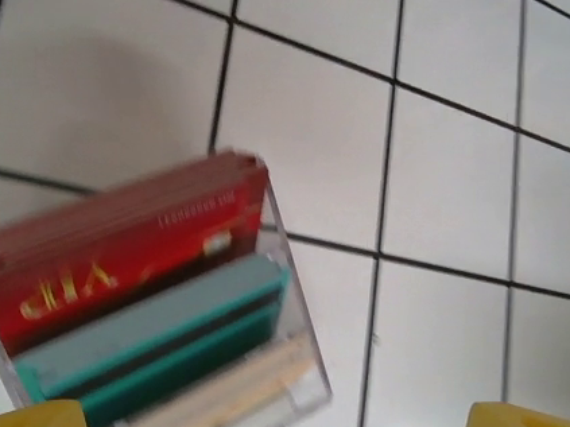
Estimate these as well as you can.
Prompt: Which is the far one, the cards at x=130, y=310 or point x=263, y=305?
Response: point x=263, y=305

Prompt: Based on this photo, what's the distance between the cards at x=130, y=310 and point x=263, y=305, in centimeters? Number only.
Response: 4.9

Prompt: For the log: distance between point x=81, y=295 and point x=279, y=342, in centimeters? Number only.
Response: 7.1

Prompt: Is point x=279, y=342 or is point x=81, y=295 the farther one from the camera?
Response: point x=279, y=342

